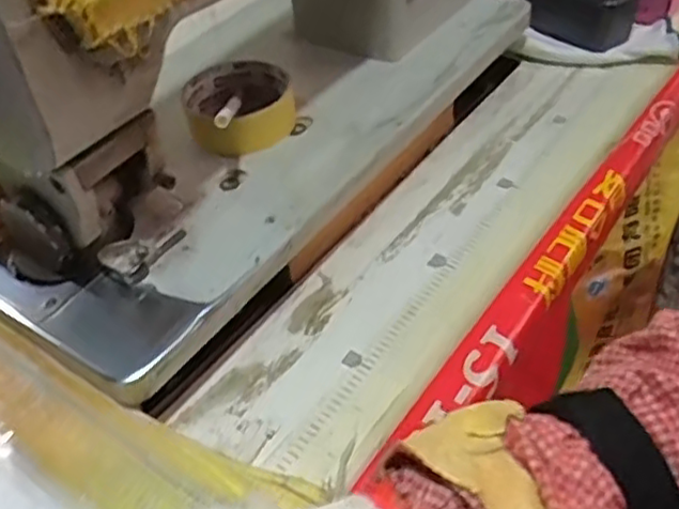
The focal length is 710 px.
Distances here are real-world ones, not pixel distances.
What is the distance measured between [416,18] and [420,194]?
0.146m

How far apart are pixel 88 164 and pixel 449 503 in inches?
10.56

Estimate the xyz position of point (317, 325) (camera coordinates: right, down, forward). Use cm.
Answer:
(-1.4, 4.5, 45.1)

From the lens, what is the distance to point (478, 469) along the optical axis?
0.787 ft

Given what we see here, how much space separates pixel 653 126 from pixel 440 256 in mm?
234

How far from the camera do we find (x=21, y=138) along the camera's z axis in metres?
0.351

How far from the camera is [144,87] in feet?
1.274

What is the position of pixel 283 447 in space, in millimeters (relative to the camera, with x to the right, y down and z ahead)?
(-31, 106, 389)

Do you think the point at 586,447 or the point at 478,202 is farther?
the point at 478,202

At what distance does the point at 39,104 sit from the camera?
33.5 centimetres

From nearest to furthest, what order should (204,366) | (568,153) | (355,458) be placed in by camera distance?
(355,458) → (204,366) → (568,153)

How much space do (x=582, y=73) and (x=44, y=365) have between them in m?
0.526

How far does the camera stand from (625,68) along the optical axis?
662 millimetres

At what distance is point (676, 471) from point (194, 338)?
9.76 inches

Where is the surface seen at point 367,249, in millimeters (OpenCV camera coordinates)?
(20, -3, 501)

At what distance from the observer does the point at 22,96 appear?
13.07 inches

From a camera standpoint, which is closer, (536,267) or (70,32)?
(70,32)

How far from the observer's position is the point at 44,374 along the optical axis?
39.1cm

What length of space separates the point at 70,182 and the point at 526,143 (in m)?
0.372

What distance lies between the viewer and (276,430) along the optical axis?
0.397m

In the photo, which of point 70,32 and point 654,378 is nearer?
point 654,378

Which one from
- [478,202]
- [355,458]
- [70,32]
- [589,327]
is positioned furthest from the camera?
[589,327]

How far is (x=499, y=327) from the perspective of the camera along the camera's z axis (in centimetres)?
43.3
